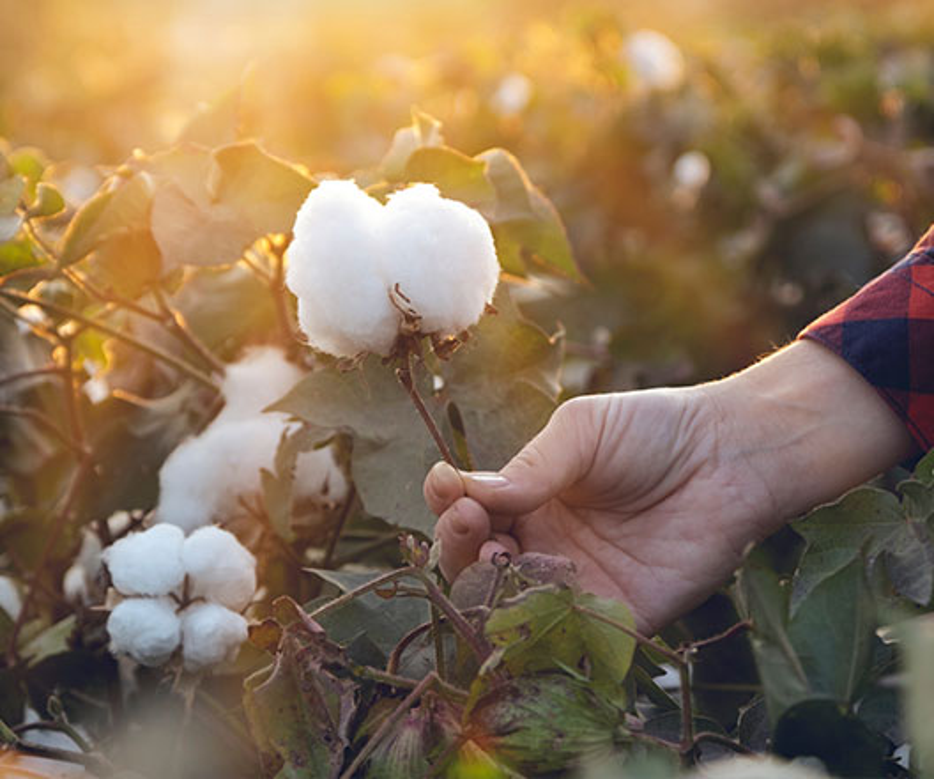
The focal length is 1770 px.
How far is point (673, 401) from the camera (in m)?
0.73
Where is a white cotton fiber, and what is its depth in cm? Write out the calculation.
Pixel: (384, 261)
Edges: (287, 275), (496, 257)
Size in pixels = sqrt((496 - 287)^2 + (275 - 257)^2) = 210 px
Actual size: about 7.3 cm
Depth = focal length * actual size / size in pixels = 1770 * 7.3 / 210 = 61.5 cm
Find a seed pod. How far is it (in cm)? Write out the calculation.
Pixel: (545, 723)
Edges: (467, 723), (621, 723)
Size in pixels = 621 - 467 = 154 px
Actual size: about 4.7 cm
Depth = focal length * actual size / size in pixels = 1770 * 4.7 / 154 = 54.0 cm
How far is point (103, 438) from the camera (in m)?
0.79
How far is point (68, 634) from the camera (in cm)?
76.1
